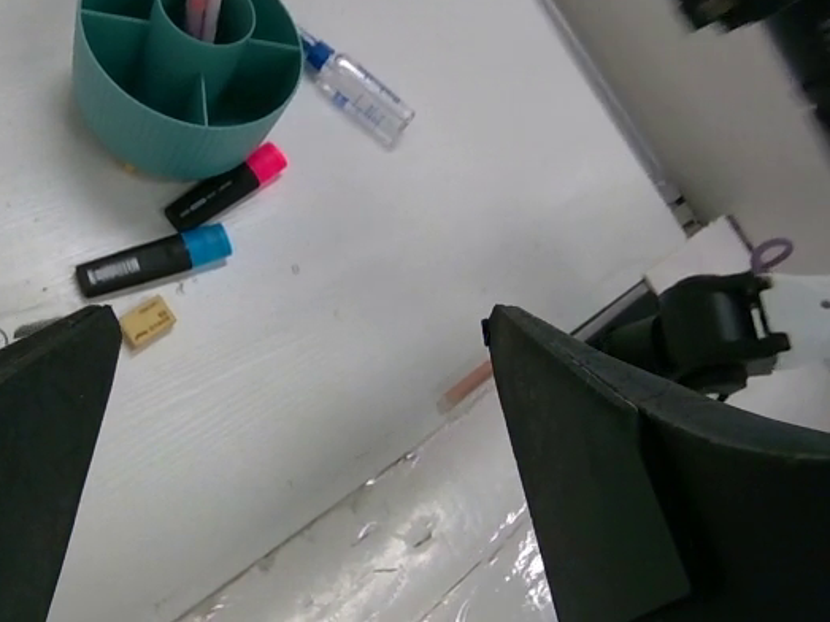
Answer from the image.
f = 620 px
[INFO] sideways move to the marker located at (221,191): left: 7 centimeters
[INFO] jaw tip to the teal organizer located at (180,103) distance: 30 centimeters
[INFO] forward gap from the jaw tips along the gripper's axis to the marker located at (221,191): 24 centimeters
